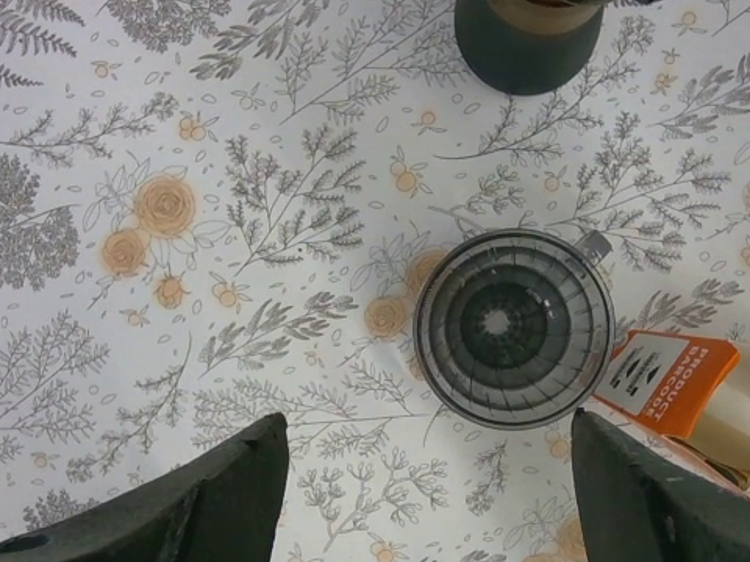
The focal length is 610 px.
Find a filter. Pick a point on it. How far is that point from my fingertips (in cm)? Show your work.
Where the fingertips would meet: at (427, 429), depth ≈ 14.9 cm
Filter: at (514, 314), depth ≈ 39.3 cm
Forward = object depth - fingertip depth = 39.3 - 14.9 = 24.4 cm
Right of the fingertips ≈ 5.3 cm
Down from the fingertips ≈ -4.1 cm
Distance = √(forward² + right² + down²) = √(24.4² + 5.3² + (-4.1)²) = 25.3 cm
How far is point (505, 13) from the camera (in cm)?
30.7
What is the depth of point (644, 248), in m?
0.398
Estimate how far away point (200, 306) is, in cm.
40.1
